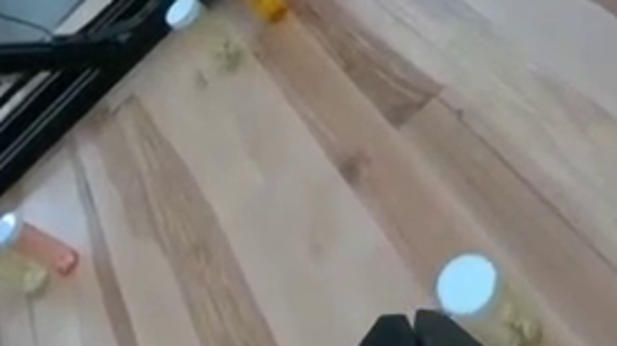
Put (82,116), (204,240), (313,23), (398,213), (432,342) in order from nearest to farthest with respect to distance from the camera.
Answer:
(432,342)
(398,213)
(204,240)
(313,23)
(82,116)

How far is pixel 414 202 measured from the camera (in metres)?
0.417

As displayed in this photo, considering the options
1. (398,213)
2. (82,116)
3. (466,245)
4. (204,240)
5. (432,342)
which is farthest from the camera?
(82,116)

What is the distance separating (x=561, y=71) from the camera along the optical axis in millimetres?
405

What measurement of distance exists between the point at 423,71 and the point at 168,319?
23.2cm

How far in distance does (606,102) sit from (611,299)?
0.110 metres

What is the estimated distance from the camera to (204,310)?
46.8 centimetres

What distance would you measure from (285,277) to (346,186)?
6.7cm

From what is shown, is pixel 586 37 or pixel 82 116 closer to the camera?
pixel 586 37

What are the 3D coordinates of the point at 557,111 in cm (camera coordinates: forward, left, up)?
(39.2, -13.4, 3.3)

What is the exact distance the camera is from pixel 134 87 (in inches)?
26.18

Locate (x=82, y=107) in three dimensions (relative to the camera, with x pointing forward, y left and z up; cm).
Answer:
(69.2, 20.9, 6.0)

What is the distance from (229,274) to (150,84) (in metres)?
0.245

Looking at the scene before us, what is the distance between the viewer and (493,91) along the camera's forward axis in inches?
16.71

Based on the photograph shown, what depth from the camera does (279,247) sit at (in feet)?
1.508

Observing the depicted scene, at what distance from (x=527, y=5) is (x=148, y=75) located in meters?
0.350

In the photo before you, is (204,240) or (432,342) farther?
(204,240)

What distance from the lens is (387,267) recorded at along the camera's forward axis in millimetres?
403

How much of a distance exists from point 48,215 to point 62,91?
13.0 cm

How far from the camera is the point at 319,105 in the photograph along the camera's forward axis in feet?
1.664

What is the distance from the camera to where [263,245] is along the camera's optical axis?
0.469 metres

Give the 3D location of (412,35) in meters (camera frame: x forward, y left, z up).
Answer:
(0.491, -0.070, 0.091)

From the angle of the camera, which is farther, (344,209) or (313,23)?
(313,23)
